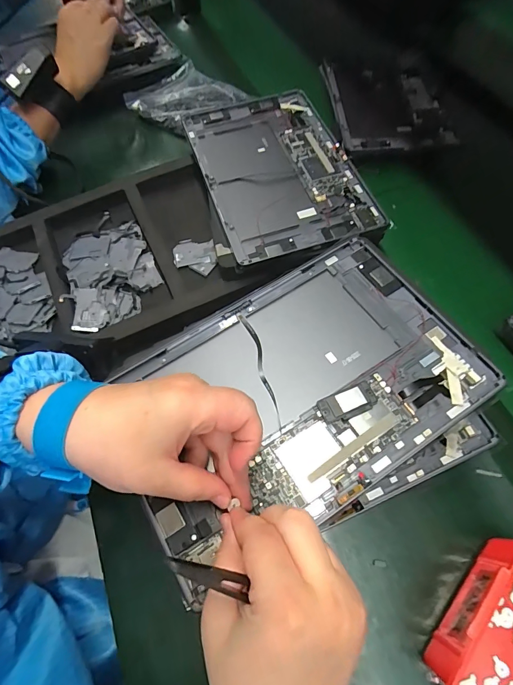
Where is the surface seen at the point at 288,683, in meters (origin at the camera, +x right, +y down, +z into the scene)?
(0.014, 0.143, 0.155)

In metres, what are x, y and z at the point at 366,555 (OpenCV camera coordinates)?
(0.091, 0.176, 0.305)

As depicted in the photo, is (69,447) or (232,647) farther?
(69,447)

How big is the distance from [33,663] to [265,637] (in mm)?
159

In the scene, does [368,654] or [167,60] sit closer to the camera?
[368,654]

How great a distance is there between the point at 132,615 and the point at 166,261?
32.6 cm

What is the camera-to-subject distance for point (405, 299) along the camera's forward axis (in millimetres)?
299

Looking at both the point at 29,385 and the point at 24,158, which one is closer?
the point at 29,385

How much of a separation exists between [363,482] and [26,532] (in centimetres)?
32.7

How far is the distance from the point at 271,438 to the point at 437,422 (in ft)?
0.377

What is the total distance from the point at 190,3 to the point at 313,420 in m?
0.826

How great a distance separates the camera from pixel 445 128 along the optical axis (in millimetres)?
513

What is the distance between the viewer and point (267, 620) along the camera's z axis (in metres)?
0.157

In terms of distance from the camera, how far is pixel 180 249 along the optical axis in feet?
1.401

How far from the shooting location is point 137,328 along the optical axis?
0.373m

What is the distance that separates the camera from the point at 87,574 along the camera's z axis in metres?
0.351

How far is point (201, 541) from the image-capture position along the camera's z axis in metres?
0.233

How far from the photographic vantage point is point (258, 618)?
0.526 ft

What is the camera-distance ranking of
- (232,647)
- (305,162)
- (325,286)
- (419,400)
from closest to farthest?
(232,647), (419,400), (325,286), (305,162)

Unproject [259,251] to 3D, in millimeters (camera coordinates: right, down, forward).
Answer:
(3, -92, 375)

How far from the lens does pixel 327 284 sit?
314mm

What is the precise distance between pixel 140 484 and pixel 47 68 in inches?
20.50

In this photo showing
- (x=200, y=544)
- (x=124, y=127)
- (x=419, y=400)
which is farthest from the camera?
(x=124, y=127)
